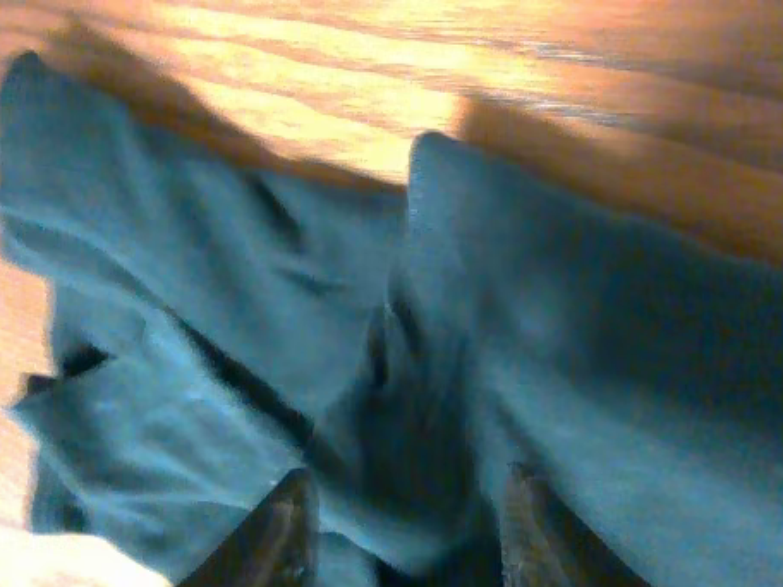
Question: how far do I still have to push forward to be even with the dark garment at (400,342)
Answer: Estimated 5.9 cm.

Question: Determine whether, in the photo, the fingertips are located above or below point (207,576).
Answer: The fingertips appear above point (207,576) in the photo.

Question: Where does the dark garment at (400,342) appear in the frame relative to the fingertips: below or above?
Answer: The dark garment at (400,342) appears above the fingertips in the frame.

